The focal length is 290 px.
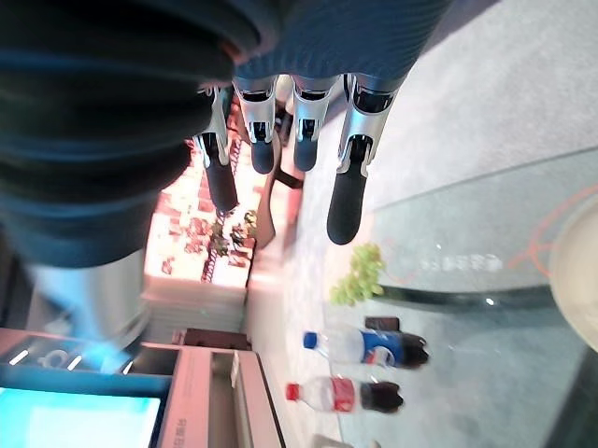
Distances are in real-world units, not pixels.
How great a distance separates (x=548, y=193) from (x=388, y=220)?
33.6 cm

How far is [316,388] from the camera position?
19.83 inches

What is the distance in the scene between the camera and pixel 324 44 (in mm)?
72

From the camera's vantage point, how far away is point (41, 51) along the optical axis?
35mm

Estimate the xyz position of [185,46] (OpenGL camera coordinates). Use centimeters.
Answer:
(-1.6, 3.0, -4.6)

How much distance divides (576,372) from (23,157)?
0.475 m

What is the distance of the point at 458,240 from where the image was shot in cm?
51.2

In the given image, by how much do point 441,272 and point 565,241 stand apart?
0.220 m

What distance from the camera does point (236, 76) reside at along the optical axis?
9.7cm

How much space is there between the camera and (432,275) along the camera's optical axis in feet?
1.798

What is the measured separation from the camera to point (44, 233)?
5.0 cm

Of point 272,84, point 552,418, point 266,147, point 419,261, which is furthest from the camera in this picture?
point 419,261

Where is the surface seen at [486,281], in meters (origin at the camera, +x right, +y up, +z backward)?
(0.297, -0.064, -0.446)

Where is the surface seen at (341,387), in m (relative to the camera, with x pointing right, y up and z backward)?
(0.092, -0.257, -0.511)

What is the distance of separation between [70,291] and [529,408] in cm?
48.7

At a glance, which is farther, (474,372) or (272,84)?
(474,372)

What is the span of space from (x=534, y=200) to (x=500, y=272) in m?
0.108

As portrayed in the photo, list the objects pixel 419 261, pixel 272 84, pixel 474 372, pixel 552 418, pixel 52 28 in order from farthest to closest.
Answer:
pixel 419 261, pixel 474 372, pixel 552 418, pixel 272 84, pixel 52 28

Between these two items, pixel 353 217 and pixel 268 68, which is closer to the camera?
pixel 268 68

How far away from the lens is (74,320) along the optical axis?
0.239 feet

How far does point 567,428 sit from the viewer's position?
1.033ft

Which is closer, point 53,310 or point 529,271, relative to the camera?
point 53,310

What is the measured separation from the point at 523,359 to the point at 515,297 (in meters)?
0.079
